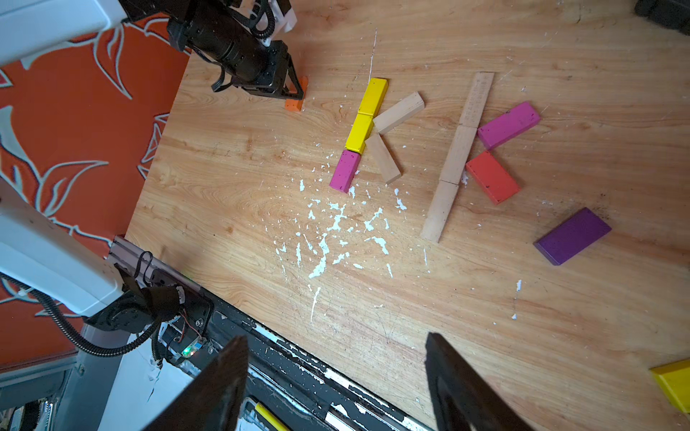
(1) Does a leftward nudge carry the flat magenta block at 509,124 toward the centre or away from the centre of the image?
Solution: toward the centre
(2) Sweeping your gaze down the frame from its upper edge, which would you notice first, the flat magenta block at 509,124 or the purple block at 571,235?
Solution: the flat magenta block
